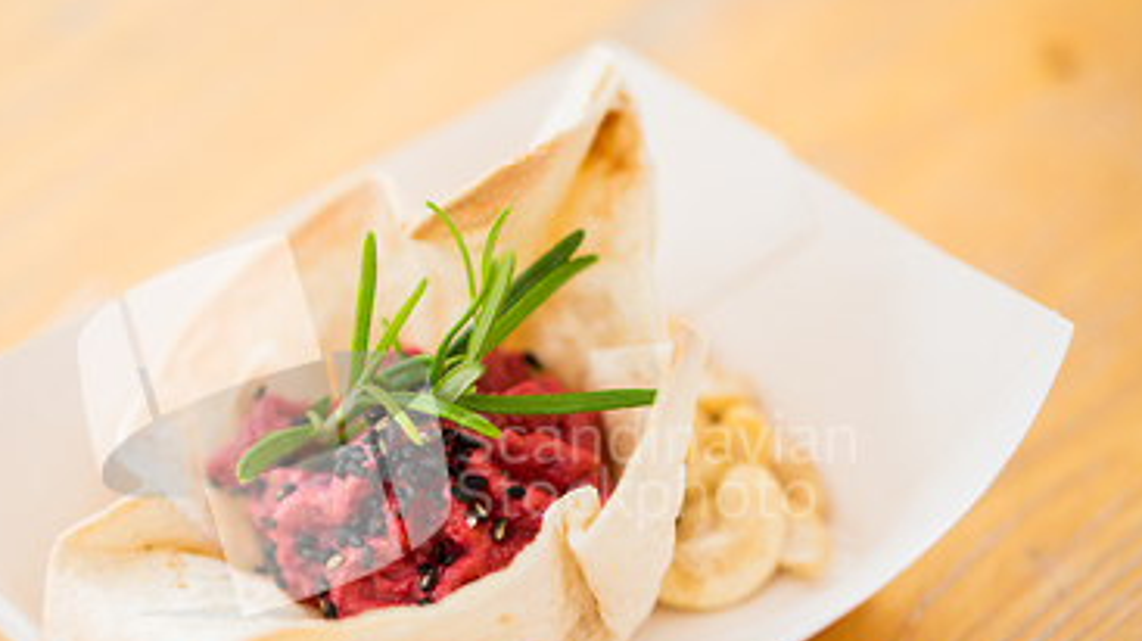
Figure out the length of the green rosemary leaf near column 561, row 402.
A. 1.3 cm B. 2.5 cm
B.
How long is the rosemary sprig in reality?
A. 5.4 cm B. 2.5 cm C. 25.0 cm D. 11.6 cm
A.
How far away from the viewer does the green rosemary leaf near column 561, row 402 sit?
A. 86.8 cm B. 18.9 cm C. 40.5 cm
B.
